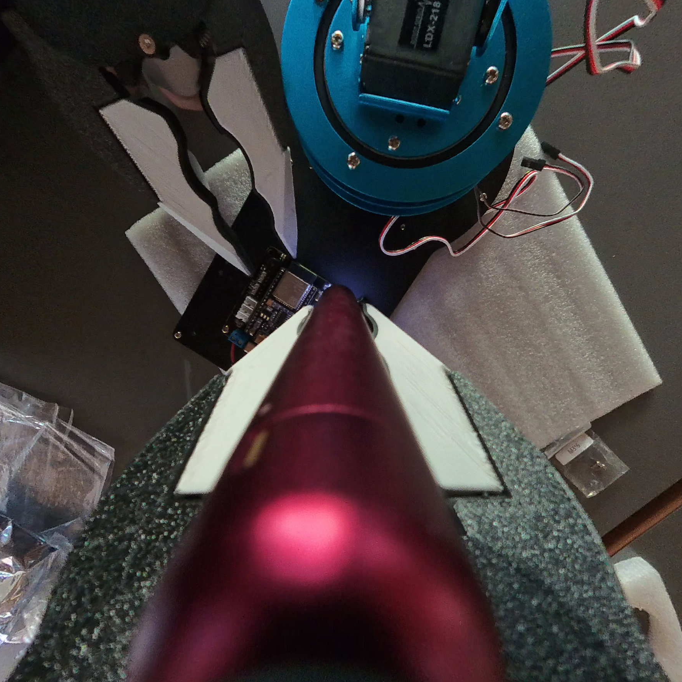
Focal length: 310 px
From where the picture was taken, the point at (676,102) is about 212 millimetres away.
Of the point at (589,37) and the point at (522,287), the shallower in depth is the point at (589,37).
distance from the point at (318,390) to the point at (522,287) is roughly 219 millimetres
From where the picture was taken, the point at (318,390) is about 68 millimetres away.
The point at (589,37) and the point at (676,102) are 207 millimetres apart.
